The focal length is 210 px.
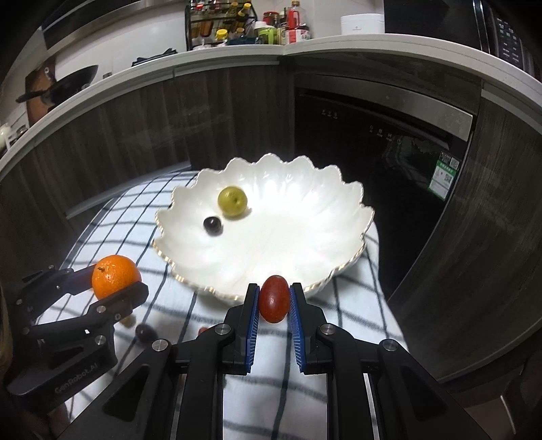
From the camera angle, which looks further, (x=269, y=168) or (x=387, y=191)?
(x=387, y=191)

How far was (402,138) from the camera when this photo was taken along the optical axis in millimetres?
337

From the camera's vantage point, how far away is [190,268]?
0.780ft

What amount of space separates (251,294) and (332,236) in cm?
20.2

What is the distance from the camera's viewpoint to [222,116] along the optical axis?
2.033 ft

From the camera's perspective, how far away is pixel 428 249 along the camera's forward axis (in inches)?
14.22

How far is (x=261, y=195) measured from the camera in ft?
1.203

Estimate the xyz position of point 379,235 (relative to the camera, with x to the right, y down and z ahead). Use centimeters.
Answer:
(28.6, 0.5, 51.4)

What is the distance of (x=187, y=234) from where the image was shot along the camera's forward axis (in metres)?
0.290

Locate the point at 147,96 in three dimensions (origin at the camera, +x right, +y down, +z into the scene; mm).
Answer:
(-395, -429, 460)

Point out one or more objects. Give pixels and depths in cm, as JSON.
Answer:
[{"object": "small red oval fruit", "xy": [273, 299], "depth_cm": 11.2}]

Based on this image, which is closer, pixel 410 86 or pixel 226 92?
pixel 410 86

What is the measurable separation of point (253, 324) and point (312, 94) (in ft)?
2.206

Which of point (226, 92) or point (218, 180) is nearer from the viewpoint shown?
point (218, 180)

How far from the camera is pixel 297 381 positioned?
159mm

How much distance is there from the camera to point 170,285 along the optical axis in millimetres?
251

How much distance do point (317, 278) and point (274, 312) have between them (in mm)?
122

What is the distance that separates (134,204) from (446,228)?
0.661 metres
